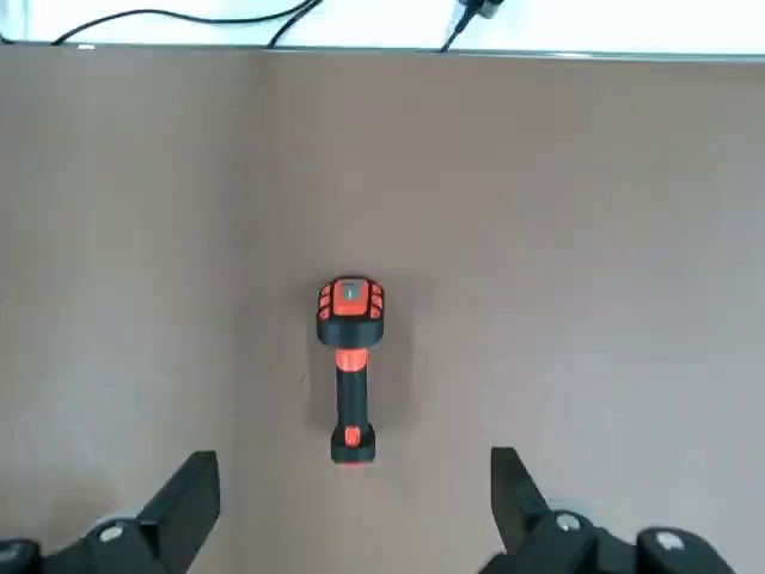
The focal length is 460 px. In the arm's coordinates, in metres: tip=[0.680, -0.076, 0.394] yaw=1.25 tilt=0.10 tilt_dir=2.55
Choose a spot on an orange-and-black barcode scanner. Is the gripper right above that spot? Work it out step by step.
Orange-and-black barcode scanner: at (352, 301)
Going straight down, the gripper lands at: (368, 340)
Gap right in the image ≈ -0.016 m
Gap up in the image ≈ 0.036 m
Image right, in the arm's axes = (cos(yaw), sin(yaw)) = (cos(1.25), sin(1.25)) = (0.315, 0.949)
Image up, in the arm's axes = (-sin(yaw), cos(yaw)) = (-0.949, 0.315)
Move = gap right · image right + gap up · image up = -0.016 · (0.315, 0.949) + 0.036 · (-0.949, 0.315) = (-0.039, -0.004) m
New position = tip + move = (0.680, -0.076) + (-0.039, -0.004) = (0.641, -0.080) m
Length of the move = √((-0.039)² + (-0.004)²) = 0.039 m
Lined up (within 0.02 m)? 0.039 ≥ 0.02, so no
